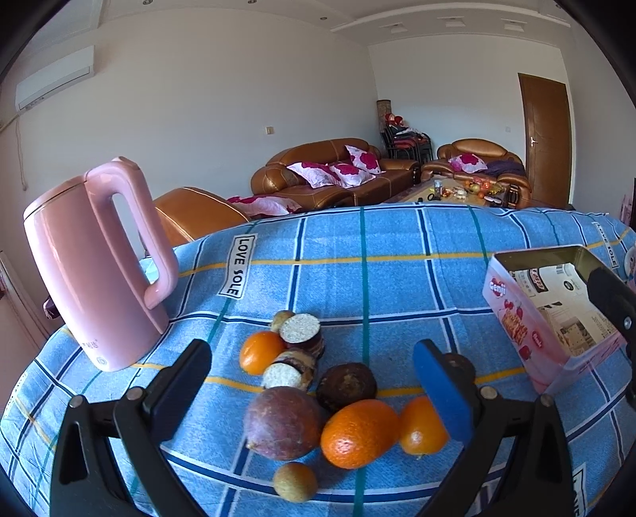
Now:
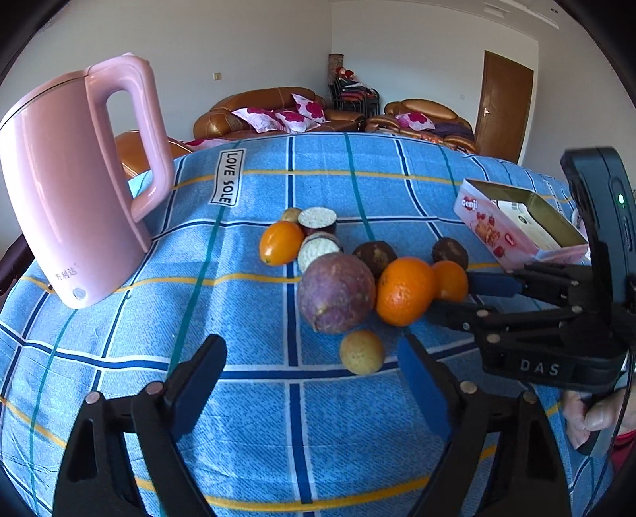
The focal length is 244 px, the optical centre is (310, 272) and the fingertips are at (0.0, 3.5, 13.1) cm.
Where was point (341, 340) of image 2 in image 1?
[279, 467]
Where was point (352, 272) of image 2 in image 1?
[282, 418]
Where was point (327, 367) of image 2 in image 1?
[267, 483]
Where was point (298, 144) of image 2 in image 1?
[309, 227]
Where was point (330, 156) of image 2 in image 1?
[340, 240]
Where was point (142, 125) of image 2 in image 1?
[139, 223]
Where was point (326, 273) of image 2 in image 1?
[257, 414]
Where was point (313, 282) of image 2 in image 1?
[247, 418]
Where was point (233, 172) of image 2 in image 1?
[243, 261]
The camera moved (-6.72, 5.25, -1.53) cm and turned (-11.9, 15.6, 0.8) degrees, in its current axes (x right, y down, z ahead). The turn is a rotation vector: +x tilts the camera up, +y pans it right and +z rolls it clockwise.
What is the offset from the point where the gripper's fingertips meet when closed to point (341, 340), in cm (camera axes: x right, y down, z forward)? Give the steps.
In image 1: (279, 467)
Lens distortion: large, but it has little effect on this depth
With the camera's turn undone = (279, 467) rotated by (11.9, -15.6, -0.8) degrees = (218, 405)
Shift in x = 218 - 341 = -123 px
Pixels from centre = 218 - 310 = -92 px
Depth = (focal length * move right - pixels from centre * move ahead) / shift = (244 * (-6.72) - (-92) * (-1.53)) / (-123) = (-1639.68 - 140.76) / (-123) = -1780.44 / (-123) = 14.5 cm
Right of the camera: about 1.9 cm
Down from the camera: about 4.2 cm
Offset = (right, down, depth) - fingertips = (1.9, 4.2, 14.5) - (0.0, 3.5, 13.1) = (1.9, 0.7, 1.4) cm
Would the fingertips close on that exact spot? maybe
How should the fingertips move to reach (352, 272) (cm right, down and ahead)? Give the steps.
In image 1: (282, 418)
Lens distortion: large, but it has little effect on this depth
With the camera's turn undone = (282, 418) rotated by (11.9, -15.6, -0.8) degrees = (219, 364)
Shift in x = 219 - 352 = -133 px
Pixels from centre = 219 - 310 = -91 px
Depth = (focal length * move right - pixels from centre * move ahead) / shift = (244 * (-6.72) - (-91) * (-1.53)) / (-133) = (-1639.68 - 139.23) / (-133) = -1778.91 / (-133) = 13.4 cm
Right of the camera = (x - centre x) * depth / focal length = (352 - 310) * 13.4 / 244 = 2.3 cm
Down from the camera = (y - centre y) * depth / focal length = (272 - 272) * 13.4 / 244 = 0.0 cm
Offset = (right, down, depth) - fingertips = (2.3, 0.0, 13.4) - (0.0, 3.5, 13.1) = (2.3, -3.5, 0.3) cm
Would the fingertips close on that exact spot? no
